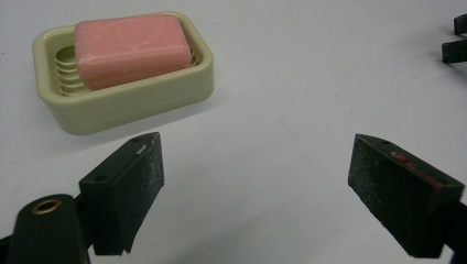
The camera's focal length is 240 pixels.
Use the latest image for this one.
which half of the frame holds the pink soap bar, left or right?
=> Left
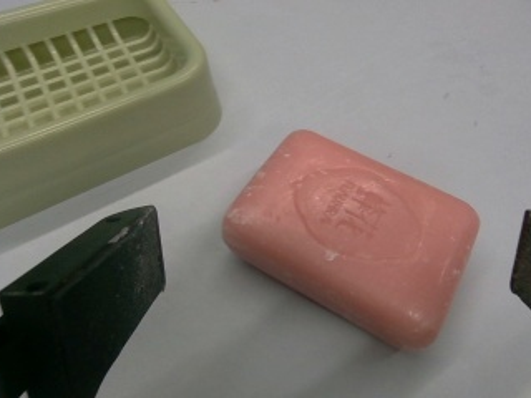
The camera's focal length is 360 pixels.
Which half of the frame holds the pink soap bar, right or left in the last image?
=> Right
